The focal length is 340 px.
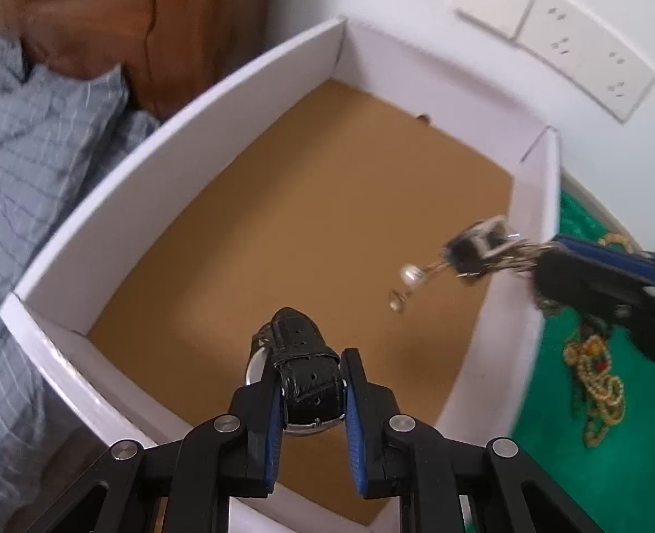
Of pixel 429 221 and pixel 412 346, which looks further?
pixel 429 221

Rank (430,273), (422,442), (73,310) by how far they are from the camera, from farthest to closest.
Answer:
1. (430,273)
2. (73,310)
3. (422,442)

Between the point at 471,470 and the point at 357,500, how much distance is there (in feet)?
0.697

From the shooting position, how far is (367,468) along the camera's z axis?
0.217ft

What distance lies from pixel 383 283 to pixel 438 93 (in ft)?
0.867

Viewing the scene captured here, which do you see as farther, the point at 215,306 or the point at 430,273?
the point at 430,273

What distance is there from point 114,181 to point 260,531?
0.769 ft

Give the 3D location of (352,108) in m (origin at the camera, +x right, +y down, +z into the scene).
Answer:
(0.034, -0.204, 0.407)

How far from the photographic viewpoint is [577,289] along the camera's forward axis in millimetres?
94

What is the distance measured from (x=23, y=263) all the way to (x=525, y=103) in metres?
0.877

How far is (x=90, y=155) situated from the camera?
507 millimetres

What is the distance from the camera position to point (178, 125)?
0.230 meters

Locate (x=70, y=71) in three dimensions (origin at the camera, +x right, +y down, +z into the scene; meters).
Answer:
(-0.681, -0.532, 0.600)

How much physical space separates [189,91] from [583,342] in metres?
0.644

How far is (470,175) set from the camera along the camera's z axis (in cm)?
39.1

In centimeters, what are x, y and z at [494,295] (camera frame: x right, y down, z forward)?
(16.4, 2.7, 30.4)

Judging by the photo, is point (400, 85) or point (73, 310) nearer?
point (73, 310)

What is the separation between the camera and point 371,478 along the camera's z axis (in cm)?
6.3

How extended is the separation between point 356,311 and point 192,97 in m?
0.409

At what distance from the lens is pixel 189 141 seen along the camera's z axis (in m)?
0.251

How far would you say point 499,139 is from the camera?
380 millimetres

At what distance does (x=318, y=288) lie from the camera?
294 mm

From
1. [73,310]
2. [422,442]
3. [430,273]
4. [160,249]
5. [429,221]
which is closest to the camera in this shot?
[422,442]
